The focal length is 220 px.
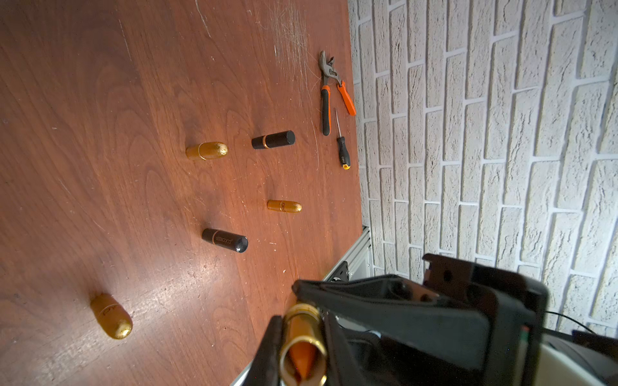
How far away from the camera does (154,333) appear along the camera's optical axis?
0.884ft

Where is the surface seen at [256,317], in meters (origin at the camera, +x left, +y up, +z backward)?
(0.089, -0.206, -0.401)

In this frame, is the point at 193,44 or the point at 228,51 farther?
the point at 228,51

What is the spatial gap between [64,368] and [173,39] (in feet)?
1.15

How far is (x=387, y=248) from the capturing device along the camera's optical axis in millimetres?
831

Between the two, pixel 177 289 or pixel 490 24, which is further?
pixel 490 24

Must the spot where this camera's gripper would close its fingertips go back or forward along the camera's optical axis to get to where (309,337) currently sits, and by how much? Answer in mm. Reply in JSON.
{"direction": "back", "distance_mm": 25}

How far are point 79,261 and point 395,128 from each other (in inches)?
29.23

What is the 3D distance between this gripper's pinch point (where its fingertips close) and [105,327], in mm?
212

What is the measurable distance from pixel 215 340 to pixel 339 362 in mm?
349

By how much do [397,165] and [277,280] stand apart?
1.709 feet

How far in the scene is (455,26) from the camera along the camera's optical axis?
21.08 inches

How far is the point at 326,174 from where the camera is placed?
572mm

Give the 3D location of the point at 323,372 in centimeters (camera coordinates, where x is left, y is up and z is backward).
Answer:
(-0.6, -5.2, -6.9)

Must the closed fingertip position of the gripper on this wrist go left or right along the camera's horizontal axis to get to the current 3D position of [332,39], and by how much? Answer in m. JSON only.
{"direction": "right", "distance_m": 0.071}

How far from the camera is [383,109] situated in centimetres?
68.8

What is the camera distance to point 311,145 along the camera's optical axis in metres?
0.51

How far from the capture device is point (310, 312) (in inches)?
3.39

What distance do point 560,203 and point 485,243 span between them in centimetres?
18.3

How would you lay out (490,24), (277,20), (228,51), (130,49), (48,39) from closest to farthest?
(48,39) → (130,49) → (228,51) → (277,20) → (490,24)

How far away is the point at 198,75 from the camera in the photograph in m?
0.29

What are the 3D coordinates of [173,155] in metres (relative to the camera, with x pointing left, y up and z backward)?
(0.166, 0.051, -0.274)

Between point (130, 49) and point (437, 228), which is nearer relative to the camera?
point (130, 49)

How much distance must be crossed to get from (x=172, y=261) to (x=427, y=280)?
289 mm

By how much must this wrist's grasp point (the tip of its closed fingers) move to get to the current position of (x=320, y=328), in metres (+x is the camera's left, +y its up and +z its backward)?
(-0.006, 0.005, 0.015)

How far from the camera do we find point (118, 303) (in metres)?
0.22

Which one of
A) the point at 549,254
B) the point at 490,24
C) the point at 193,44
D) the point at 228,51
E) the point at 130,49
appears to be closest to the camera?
the point at 130,49
